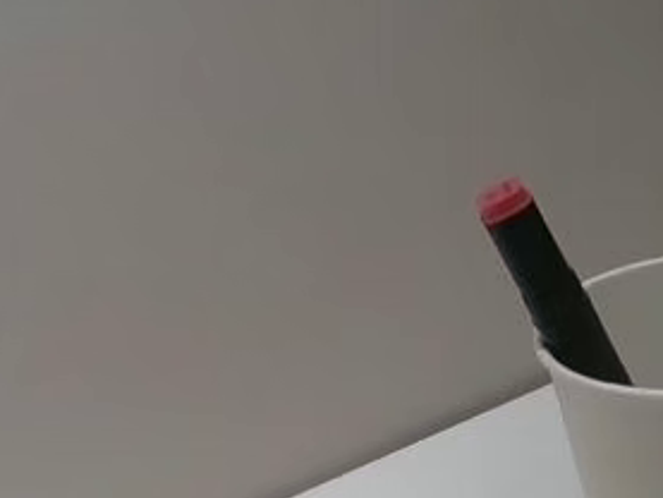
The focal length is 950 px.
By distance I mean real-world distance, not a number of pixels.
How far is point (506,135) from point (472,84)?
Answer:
It's about 29 mm.
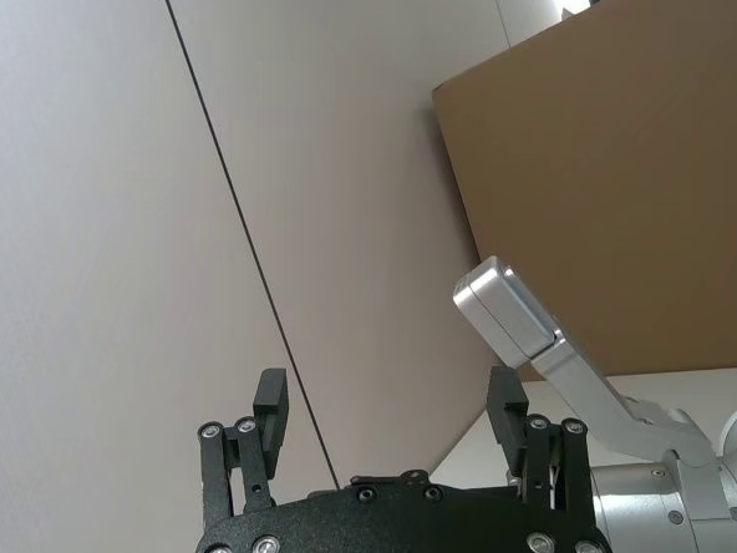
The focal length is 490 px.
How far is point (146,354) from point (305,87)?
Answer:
It's about 362 mm.
